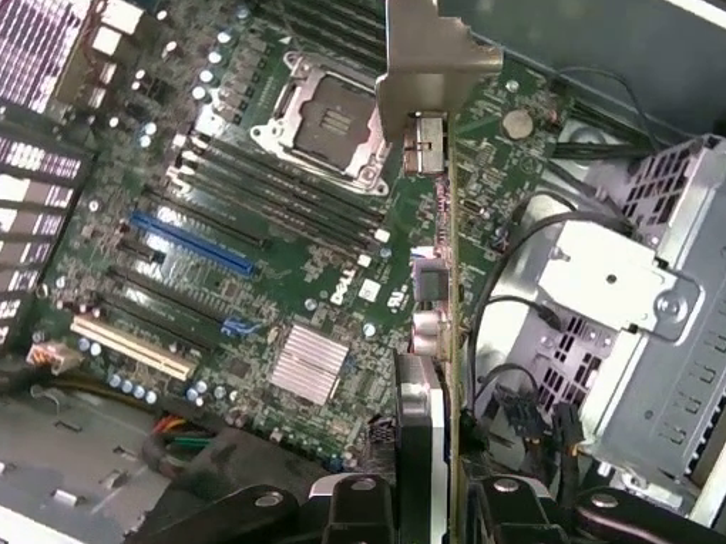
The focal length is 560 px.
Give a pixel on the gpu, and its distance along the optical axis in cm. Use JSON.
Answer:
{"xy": [423, 410], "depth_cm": 13.2}

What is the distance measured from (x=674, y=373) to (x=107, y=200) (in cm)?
38.0

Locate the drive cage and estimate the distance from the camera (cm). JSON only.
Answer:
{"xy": [712, 284], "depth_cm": 29.9}

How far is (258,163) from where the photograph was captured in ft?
1.277

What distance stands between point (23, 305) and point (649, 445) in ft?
1.346

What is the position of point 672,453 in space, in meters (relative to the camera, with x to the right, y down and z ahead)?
(0.174, 0.102, 0.302)

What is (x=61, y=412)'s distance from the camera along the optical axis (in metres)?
0.356

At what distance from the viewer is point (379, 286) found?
1.275ft

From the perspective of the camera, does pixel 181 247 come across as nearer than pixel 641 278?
No

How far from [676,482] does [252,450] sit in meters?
0.240

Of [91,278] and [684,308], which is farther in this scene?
[91,278]

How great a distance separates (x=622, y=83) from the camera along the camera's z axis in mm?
338

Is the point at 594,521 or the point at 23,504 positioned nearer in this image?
the point at 594,521

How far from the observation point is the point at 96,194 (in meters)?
0.401

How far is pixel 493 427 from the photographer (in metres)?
0.316

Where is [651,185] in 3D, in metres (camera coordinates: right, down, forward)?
(0.187, -0.056, 0.352)

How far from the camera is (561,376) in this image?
0.360m

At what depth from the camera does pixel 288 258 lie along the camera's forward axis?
392mm

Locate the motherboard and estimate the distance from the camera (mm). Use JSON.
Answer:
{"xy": [229, 184], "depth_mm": 391}

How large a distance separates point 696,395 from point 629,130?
19.2 centimetres
